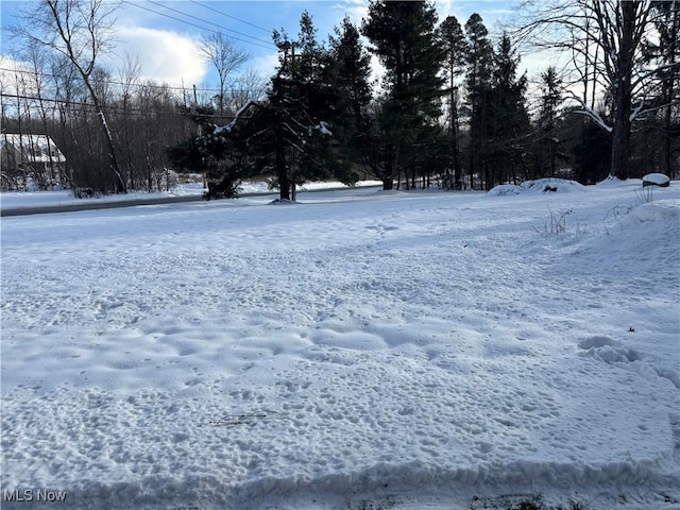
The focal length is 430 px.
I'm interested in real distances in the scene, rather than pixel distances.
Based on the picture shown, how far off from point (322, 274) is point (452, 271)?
167cm

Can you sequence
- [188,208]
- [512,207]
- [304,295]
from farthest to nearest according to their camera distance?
[188,208] → [512,207] → [304,295]

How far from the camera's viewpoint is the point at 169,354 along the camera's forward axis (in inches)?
136

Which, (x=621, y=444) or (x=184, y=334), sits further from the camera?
(x=184, y=334)

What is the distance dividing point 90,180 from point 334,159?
19254 mm

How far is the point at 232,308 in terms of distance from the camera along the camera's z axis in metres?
4.45

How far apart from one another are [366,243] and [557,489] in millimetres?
5576

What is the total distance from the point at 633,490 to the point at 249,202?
18380mm

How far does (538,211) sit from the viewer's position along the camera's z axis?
10.1m

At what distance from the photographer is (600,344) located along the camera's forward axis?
3428 mm

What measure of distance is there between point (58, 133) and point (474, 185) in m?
38.5

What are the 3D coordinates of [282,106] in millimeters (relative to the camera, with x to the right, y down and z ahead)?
(-2242, -5738, 16703)

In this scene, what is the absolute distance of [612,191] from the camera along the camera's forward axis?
1394 cm

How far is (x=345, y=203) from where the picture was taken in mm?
16391

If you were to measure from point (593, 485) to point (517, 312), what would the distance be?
7.16ft

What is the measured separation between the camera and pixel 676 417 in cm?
249

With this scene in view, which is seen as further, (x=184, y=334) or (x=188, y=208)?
(x=188, y=208)

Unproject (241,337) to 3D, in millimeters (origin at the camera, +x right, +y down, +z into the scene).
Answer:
(-855, 716, 3754)

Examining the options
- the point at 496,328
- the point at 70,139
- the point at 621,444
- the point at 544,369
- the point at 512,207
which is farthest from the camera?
the point at 70,139

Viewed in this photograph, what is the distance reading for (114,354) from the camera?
3494mm

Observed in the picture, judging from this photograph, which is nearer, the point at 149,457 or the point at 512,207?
the point at 149,457

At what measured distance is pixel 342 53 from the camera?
25.0 meters

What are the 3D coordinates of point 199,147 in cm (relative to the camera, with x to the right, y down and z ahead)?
(-543, -416, 1666)
